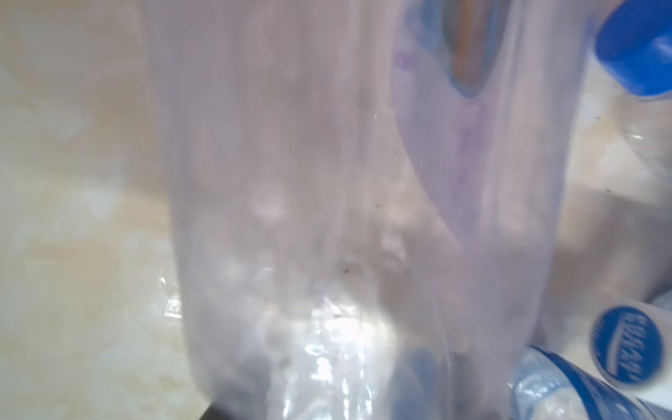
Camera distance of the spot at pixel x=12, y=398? The spot at pixel x=12, y=398 lies at roughly 14.2 centimetres from the camera.
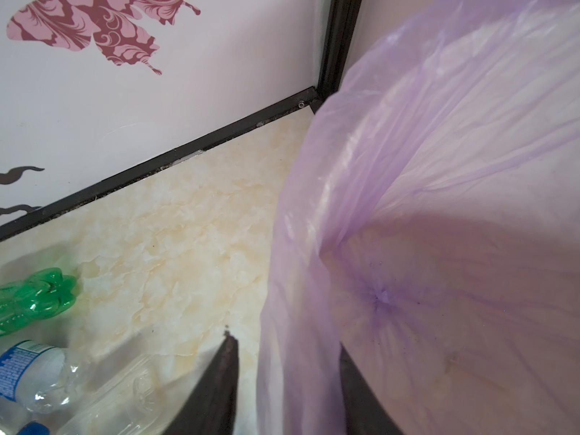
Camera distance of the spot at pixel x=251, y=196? The spot at pixel x=251, y=196 lies at roughly 39.2 centimetres from the camera.
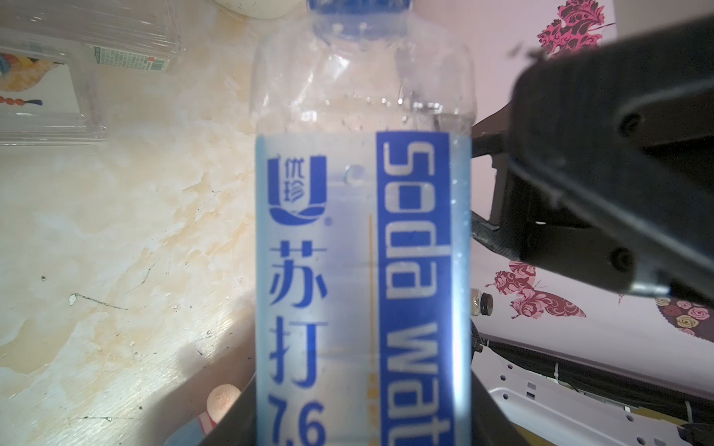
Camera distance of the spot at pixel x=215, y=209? The spot at pixel x=215, y=209 lies at roughly 25.9 centimetres from the camera.
